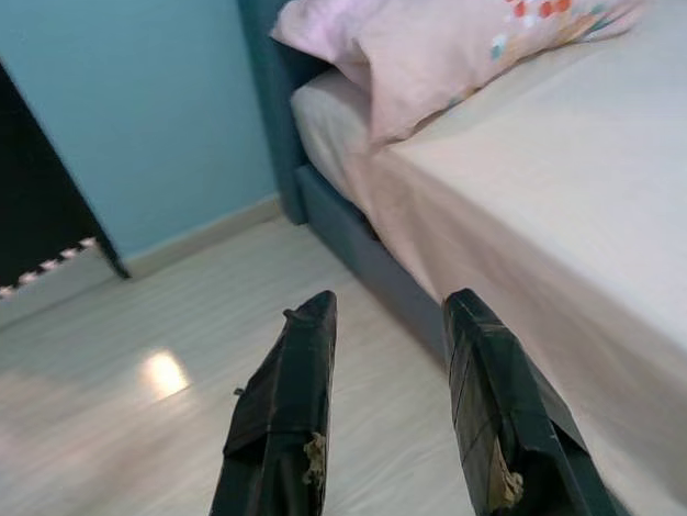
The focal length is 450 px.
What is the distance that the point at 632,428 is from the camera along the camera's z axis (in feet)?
1.46

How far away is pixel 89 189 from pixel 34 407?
17.43 inches

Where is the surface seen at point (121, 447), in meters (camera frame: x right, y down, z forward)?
(-0.410, 0.349, 0.817)

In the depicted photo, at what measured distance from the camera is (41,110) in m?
0.78

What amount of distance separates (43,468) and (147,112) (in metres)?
0.69

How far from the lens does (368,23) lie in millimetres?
666

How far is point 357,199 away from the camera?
0.79 meters

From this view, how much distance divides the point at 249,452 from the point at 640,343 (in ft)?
1.50

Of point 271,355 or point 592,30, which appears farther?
point 592,30

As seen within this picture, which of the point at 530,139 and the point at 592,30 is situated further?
the point at 592,30

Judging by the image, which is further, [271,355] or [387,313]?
[387,313]

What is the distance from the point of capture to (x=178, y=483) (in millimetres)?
776

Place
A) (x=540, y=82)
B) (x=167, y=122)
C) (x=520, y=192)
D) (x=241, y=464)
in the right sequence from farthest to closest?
(x=167, y=122), (x=540, y=82), (x=520, y=192), (x=241, y=464)

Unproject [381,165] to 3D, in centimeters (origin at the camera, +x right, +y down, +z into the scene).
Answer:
(5.8, -14.3, 68.2)

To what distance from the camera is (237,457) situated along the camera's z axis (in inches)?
2.59

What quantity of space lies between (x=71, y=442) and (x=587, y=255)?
916 millimetres

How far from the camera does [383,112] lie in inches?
25.25

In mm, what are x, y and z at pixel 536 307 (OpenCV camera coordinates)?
(229, 59, 526)

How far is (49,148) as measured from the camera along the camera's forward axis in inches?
32.12

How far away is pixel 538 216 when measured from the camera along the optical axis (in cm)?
52.0

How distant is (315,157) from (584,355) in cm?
61.4

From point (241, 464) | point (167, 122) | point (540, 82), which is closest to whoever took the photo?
point (241, 464)

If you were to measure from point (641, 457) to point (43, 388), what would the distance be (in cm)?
101.2
